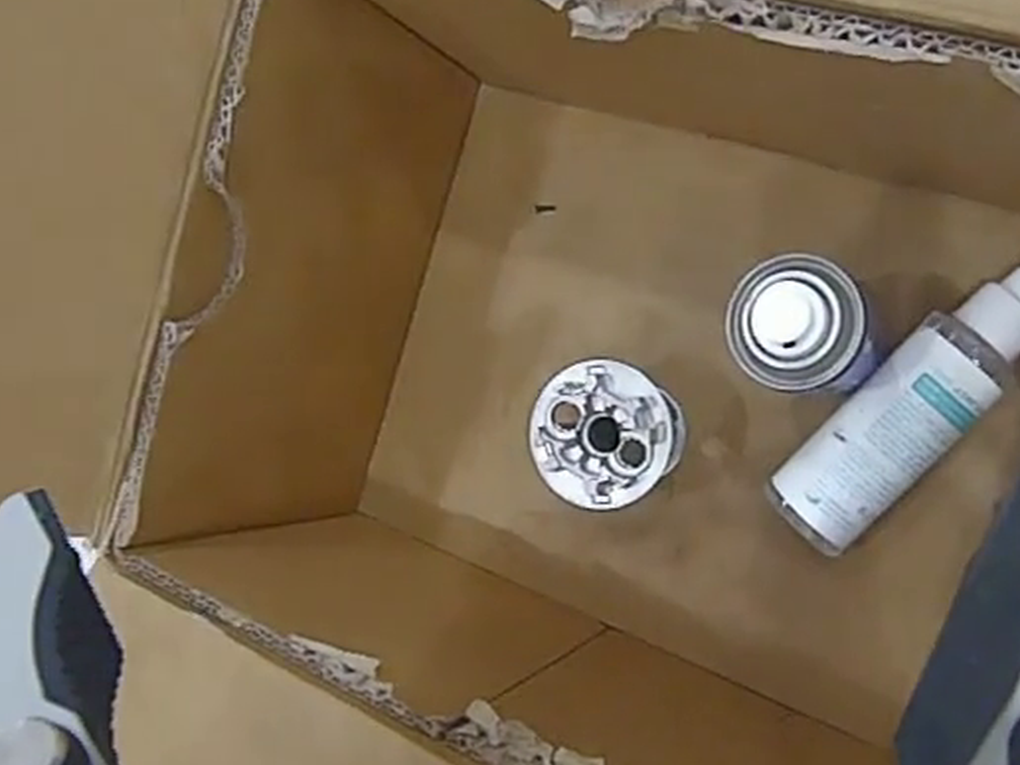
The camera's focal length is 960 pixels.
**Question:** Say the depth of the spray can at (x=793, y=321). In cm, please.
**Answer:** Roughly 33.0cm

**Question:** Estimate the spray can at (x=793, y=321)'s real width, not how big it looks in the image. In cm, please.
**Answer:** Roughly 5.0cm

**Question:** In three-dimensional space, how far apart are the spray can at (x=793, y=321) and the white spray bottle at (x=908, y=420) (cm)?
**Answer:** Roughly 5.9cm

**Question:** Work out how far the white spray bottle at (x=908, y=420) is from the camera's viewpoint. In cm, please.
**Answer:** Roughly 34.4cm

